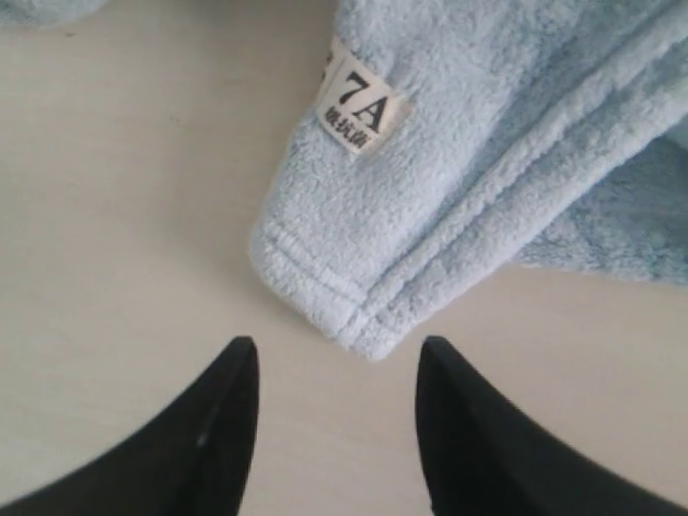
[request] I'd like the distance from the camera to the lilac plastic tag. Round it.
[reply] No lilac plastic tag in view, so I can't say.
[request] Estimate how far point x=314, y=72 lies from point x=674, y=279 in the physical scene. No need to be exact.
[reply] 126 millimetres
